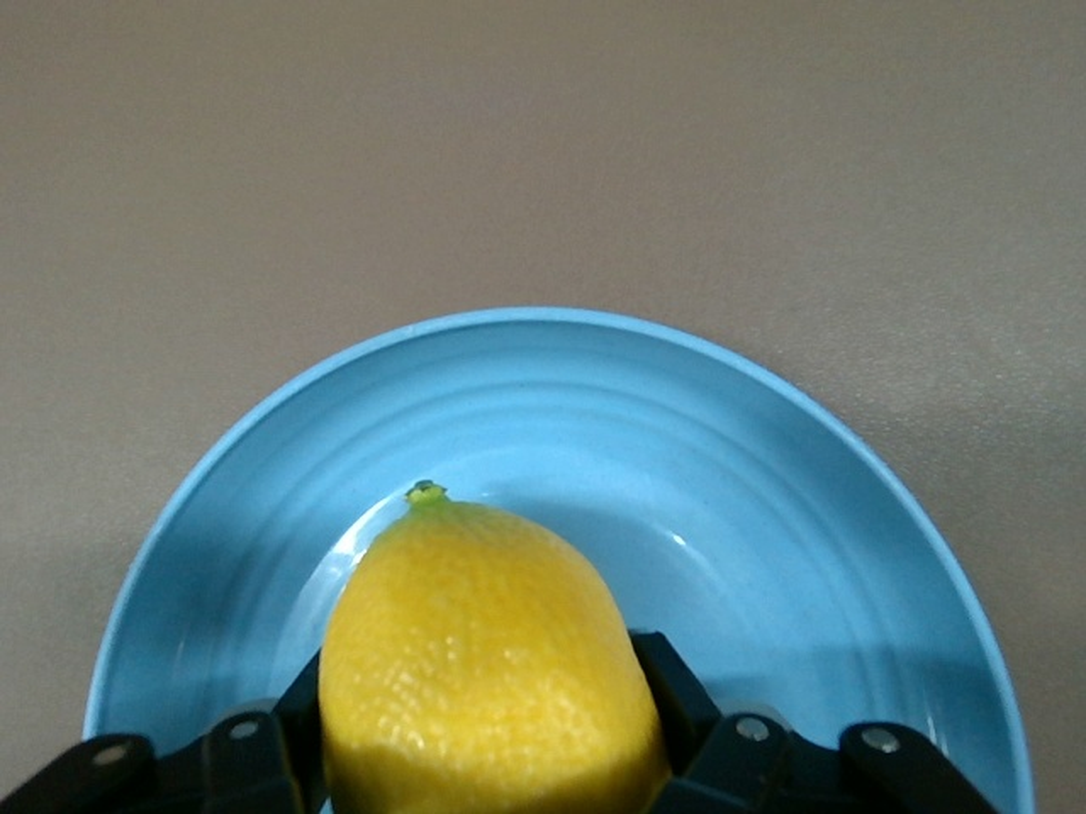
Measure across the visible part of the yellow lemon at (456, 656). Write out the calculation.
True span: about 5.5 cm
Endpoints: (321, 656), (635, 656)
Span in the image = 635 - 321 = 314 px
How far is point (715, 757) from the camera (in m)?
0.098
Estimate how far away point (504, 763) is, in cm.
9.8
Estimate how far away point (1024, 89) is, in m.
0.157
